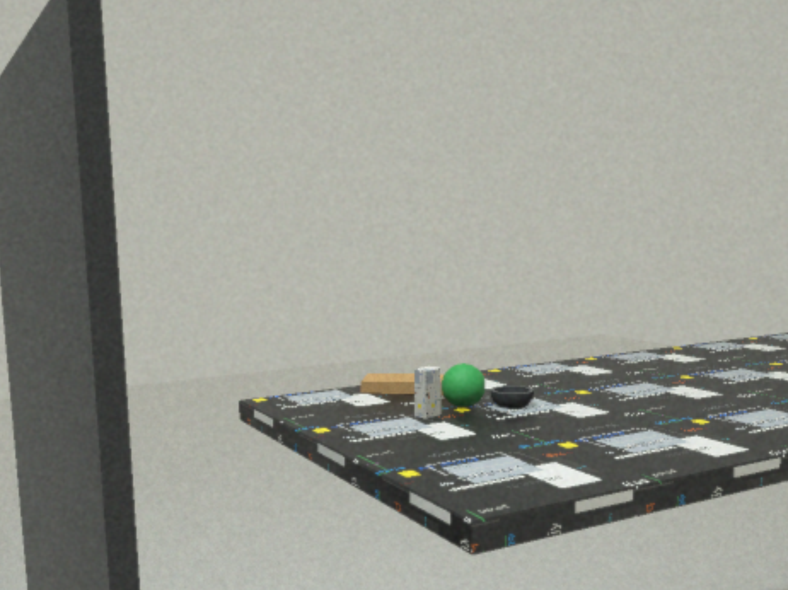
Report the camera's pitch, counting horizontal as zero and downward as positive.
5°.

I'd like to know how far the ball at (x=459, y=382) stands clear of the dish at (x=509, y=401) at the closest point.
0.8 centimeters.

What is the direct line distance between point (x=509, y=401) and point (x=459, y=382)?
6.8 centimeters.

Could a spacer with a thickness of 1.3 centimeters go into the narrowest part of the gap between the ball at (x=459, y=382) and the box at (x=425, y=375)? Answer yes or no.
Yes.

